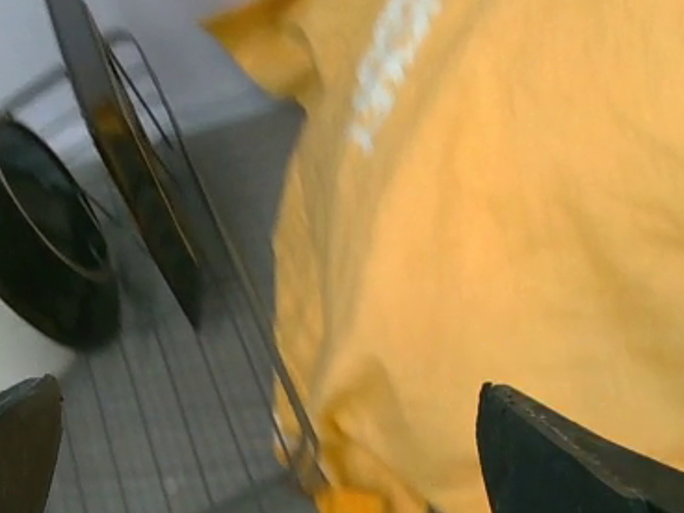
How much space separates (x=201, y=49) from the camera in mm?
635

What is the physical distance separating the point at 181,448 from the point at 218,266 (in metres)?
0.15

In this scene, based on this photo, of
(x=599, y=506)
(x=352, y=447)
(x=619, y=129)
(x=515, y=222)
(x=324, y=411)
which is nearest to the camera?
(x=599, y=506)

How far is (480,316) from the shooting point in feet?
1.20

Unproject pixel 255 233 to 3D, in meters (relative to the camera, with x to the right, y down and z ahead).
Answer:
(-0.069, -0.018, 0.580)

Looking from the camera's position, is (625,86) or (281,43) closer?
(625,86)

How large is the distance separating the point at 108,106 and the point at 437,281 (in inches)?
7.80

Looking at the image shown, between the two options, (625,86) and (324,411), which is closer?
(625,86)

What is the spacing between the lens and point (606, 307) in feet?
1.15

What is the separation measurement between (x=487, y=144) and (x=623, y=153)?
0.06 metres

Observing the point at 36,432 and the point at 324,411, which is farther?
the point at 324,411

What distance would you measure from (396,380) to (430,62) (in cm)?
17.0

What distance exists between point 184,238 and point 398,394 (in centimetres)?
19.1

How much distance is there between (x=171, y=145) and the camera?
26.04 inches

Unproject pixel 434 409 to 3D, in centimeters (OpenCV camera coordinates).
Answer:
(4.5, 7.6, 36.2)

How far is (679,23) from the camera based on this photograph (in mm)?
335

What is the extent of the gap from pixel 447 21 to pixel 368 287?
15.1 centimetres

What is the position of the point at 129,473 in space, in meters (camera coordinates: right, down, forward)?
(-0.155, 0.157, 0.508)

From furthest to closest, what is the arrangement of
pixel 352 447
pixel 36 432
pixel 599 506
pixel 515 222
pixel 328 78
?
pixel 328 78 > pixel 352 447 > pixel 515 222 > pixel 36 432 > pixel 599 506

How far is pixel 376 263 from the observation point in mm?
375

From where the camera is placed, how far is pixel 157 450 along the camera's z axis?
0.51m

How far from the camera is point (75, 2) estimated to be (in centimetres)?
45.7

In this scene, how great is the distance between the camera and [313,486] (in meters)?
0.44
